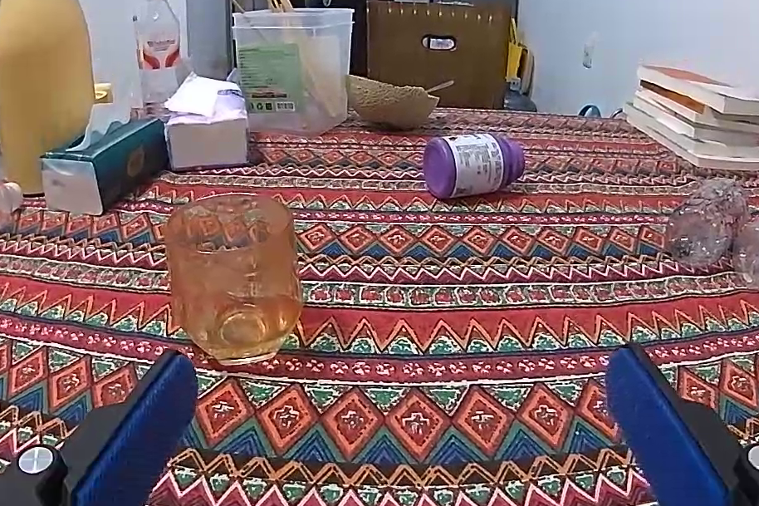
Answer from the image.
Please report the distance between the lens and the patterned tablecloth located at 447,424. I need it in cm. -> 25.8cm
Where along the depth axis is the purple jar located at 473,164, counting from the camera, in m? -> 0.501m
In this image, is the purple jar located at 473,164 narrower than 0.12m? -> yes
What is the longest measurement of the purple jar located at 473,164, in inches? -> 4.3in
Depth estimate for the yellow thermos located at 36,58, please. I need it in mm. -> 448mm
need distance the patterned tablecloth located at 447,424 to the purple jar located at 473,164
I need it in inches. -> 11.6in
